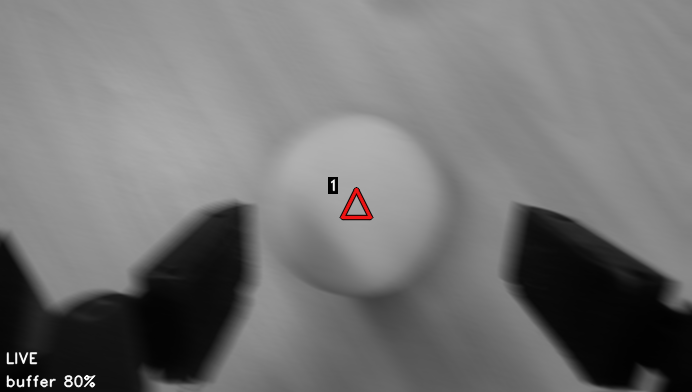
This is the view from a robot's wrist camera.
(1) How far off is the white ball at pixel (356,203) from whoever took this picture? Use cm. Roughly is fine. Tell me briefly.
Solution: Estimated at 12 cm.
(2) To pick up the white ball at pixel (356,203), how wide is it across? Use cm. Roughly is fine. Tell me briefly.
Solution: Approximately 6 cm.
